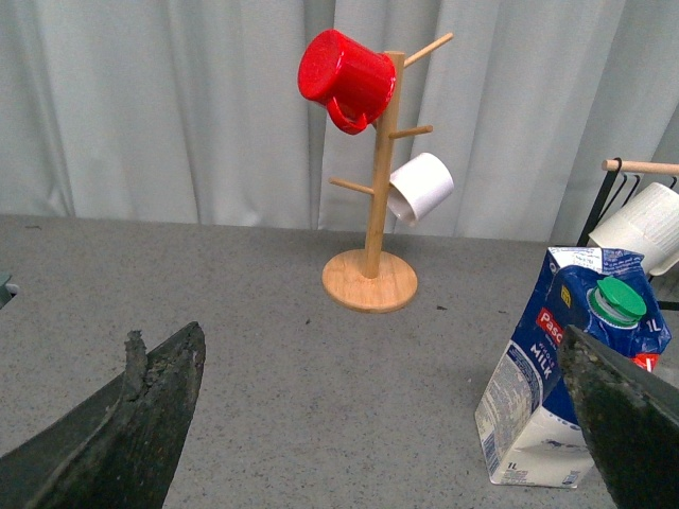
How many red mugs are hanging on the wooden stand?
One
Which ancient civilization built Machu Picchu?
The Inca
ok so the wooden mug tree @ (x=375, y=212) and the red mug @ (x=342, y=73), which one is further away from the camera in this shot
The wooden mug tree
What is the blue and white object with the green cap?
It is a carton of milk.
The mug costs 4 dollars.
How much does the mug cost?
4 dollars
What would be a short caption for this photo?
Mugs and a carton on a grey table
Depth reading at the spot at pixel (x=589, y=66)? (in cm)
55.4 centimeters
